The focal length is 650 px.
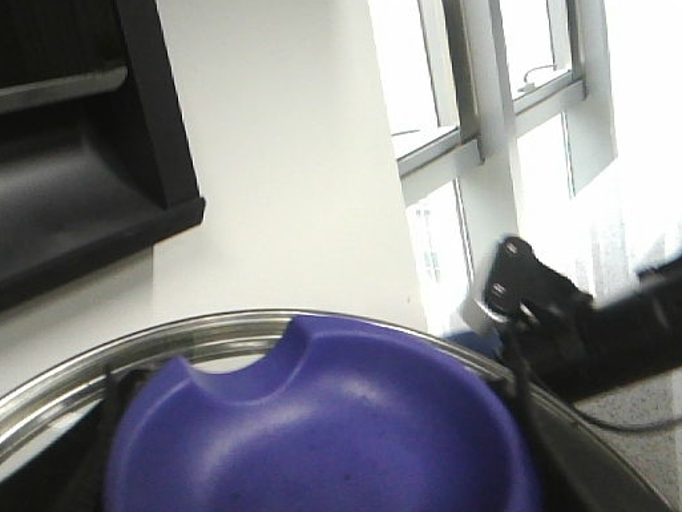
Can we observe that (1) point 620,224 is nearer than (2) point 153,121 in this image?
No

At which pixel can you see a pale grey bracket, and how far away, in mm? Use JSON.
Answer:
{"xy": [480, 310], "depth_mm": 455}

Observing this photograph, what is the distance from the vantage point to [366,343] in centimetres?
10.1

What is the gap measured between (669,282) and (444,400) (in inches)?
13.72

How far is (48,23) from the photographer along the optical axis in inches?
17.63

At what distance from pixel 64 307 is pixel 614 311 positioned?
401 millimetres

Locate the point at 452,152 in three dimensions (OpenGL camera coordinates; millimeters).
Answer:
(293, 272, -1709)

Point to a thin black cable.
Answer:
(657, 423)

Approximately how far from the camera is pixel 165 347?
165mm

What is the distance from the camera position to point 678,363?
1.348 feet

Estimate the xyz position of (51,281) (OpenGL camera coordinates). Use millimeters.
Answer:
(-195, -17, -437)

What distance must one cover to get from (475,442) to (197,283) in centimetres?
53.6

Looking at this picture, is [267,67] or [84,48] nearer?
[84,48]

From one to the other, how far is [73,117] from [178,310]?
19.8 cm

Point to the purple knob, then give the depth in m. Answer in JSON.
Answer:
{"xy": [323, 460], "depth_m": 0.091}

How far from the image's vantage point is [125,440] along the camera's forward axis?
83mm

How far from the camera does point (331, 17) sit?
72.0 centimetres

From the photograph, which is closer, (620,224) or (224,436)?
(224,436)

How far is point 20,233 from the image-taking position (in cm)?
42.8

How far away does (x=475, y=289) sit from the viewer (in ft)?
1.479
